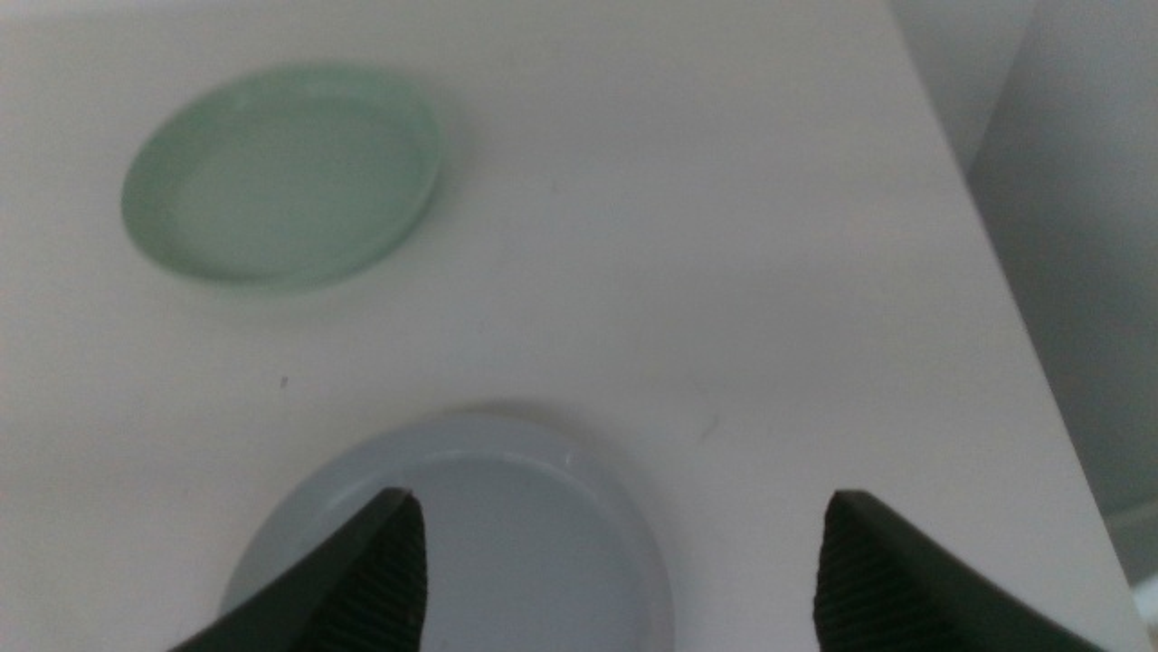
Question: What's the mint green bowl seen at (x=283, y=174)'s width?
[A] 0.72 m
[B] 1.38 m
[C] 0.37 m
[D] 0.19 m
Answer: [D] 0.19 m

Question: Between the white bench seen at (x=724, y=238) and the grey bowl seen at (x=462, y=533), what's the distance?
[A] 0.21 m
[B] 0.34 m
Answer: [A] 0.21 m

